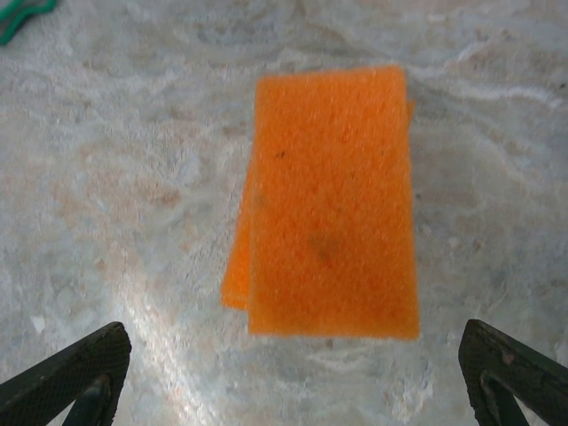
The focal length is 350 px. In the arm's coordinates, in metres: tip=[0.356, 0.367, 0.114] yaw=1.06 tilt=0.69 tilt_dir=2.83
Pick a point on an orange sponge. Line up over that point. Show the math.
Orange sponge: pixel (333, 204)
Spot straight below the gripper: (311, 326)
Error right in the image ~ 0.010 m
Error up in the image ~ 0.048 m
Image right, in the arm's axes = (cos(yaw), sin(yaw)) = (cos(1.06), sin(1.06)) = (0.489, 0.872)
Image up, in the arm's axes = (-sin(yaw), cos(yaw)) = (-0.872, 0.489)
Move = error right * image right + error up * image up = 0.010 * (0.489, 0.872) + 0.048 * (-0.872, 0.489) = (-0.037, 0.032) m
Target = tip + move = (0.356, 0.367) + (-0.037, 0.032) = (0.319, 0.399) m
Length of the move = sqrt((-0.037)**2 + 0.032**2) = 0.049 m
Lined up already (within 0.02 m)? 0.049 >= 0.02, so no
